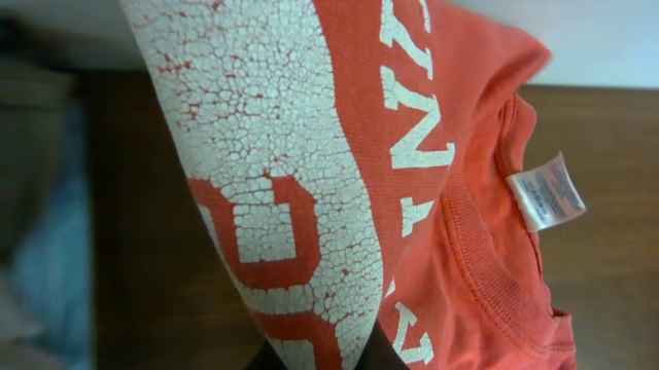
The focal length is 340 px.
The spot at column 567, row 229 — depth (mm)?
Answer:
I'd say 248 mm.
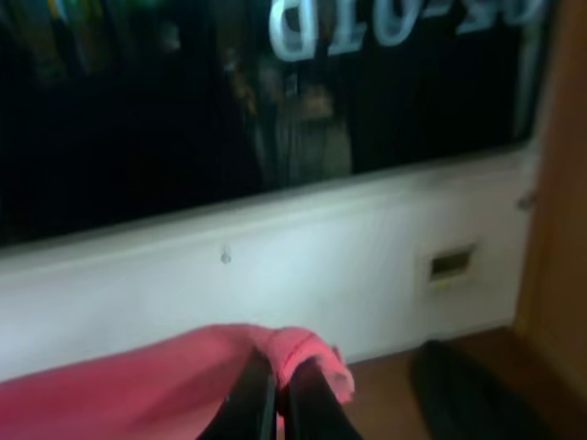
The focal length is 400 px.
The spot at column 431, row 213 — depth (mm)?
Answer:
I'd say 714 mm.
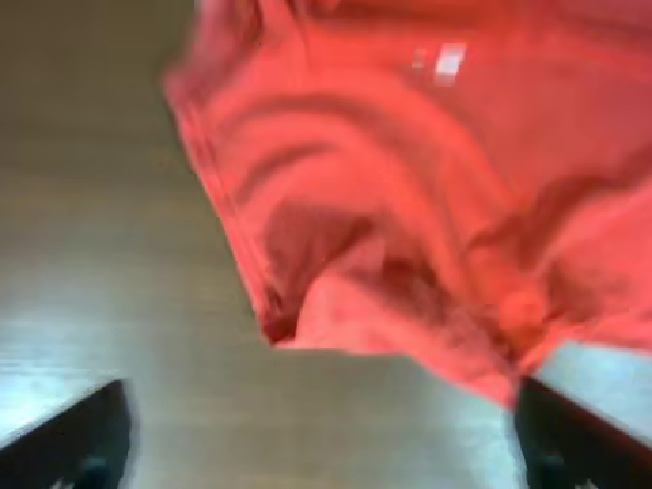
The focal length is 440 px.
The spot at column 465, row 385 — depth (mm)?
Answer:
I'd say 322 mm.
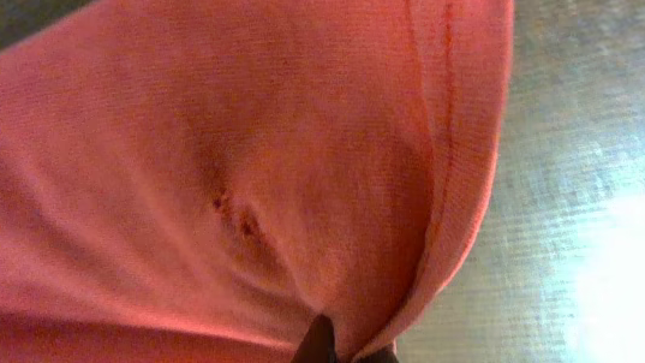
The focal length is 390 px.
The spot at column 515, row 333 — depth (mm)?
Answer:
I'd say 94 mm.
